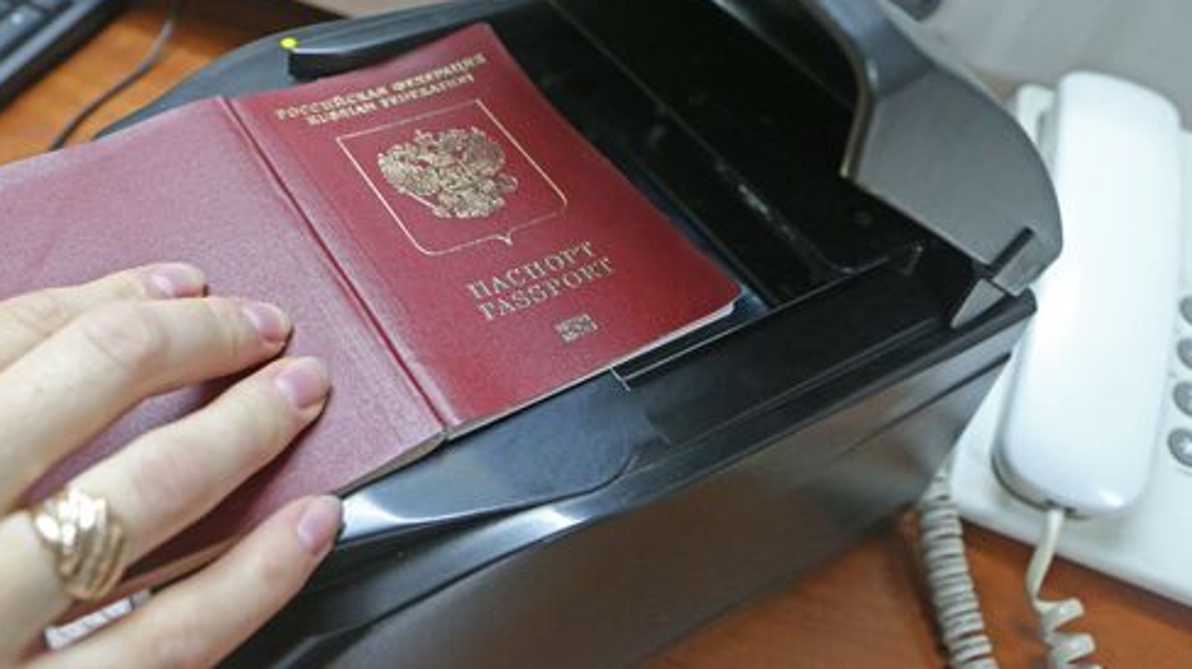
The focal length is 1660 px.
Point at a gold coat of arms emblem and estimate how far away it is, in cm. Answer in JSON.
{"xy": [450, 172], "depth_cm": 42.7}
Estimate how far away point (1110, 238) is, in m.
0.504
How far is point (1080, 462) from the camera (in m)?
0.456
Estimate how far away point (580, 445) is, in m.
0.369
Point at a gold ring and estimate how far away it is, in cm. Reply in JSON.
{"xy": [81, 543], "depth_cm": 33.4}
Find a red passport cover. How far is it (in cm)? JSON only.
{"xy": [352, 252], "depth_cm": 40.0}
